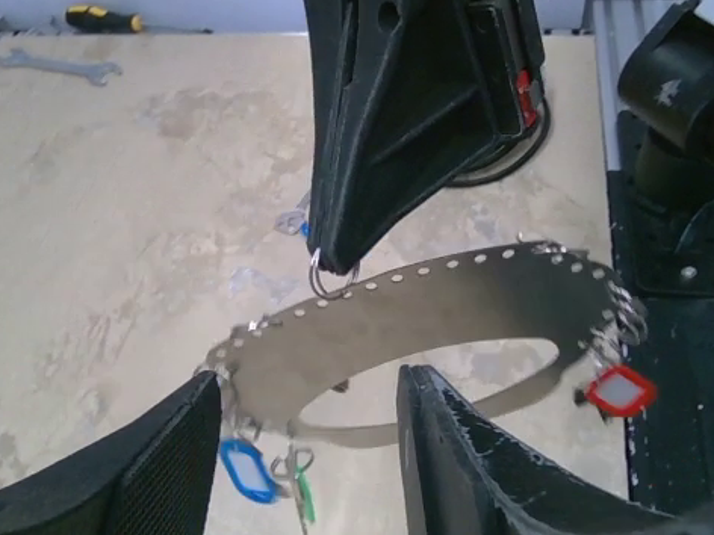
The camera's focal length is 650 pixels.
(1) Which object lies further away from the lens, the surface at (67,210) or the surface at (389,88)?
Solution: surface at (67,210)
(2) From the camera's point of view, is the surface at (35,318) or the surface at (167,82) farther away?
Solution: surface at (167,82)
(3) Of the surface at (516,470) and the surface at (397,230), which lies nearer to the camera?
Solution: surface at (516,470)
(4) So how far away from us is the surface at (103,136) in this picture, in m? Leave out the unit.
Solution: 0.653
